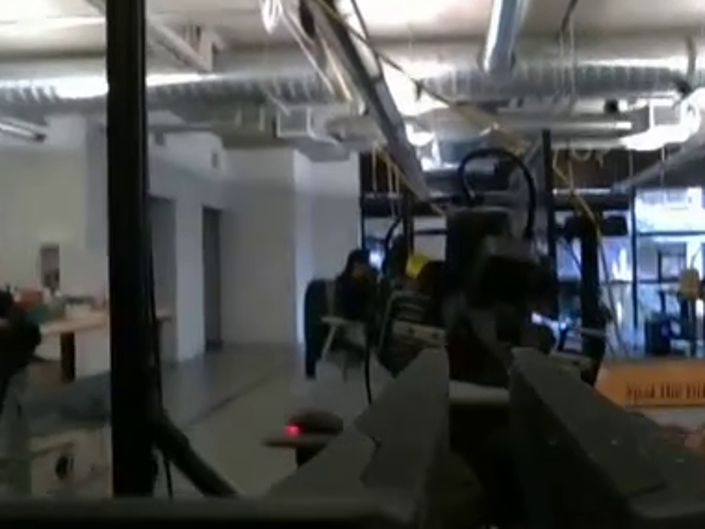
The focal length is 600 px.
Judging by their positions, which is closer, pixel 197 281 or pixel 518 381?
pixel 518 381

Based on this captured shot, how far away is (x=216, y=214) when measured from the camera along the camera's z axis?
5.483 m

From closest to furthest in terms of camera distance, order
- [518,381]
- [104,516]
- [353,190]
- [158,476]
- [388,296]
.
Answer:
1. [104,516]
2. [518,381]
3. [388,296]
4. [158,476]
5. [353,190]

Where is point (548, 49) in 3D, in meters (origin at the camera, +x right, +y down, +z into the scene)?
(1.405, -1.540, 4.174)

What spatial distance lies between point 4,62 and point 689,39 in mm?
4723

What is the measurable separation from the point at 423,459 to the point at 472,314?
1.358 feet

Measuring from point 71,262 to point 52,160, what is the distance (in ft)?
2.499

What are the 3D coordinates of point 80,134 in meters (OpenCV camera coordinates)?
(-1.965, -0.951, 4.690)

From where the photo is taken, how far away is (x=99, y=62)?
14.259ft

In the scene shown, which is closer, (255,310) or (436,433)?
(436,433)

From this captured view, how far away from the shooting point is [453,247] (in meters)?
0.513

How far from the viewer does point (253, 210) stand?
545.1 centimetres

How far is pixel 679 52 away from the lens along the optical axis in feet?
12.952

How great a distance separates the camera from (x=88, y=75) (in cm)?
432.6

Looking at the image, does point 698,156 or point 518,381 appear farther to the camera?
point 698,156

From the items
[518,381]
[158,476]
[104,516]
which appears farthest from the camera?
[158,476]

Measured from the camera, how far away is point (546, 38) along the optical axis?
4182 millimetres

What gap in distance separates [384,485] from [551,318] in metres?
0.475

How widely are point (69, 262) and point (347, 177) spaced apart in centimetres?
226.0

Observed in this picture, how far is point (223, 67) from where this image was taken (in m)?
4.575

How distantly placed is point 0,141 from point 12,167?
208 millimetres

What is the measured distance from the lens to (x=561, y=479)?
0.079 metres

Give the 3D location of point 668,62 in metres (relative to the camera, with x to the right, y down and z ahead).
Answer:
(2.223, -1.424, 3.986)
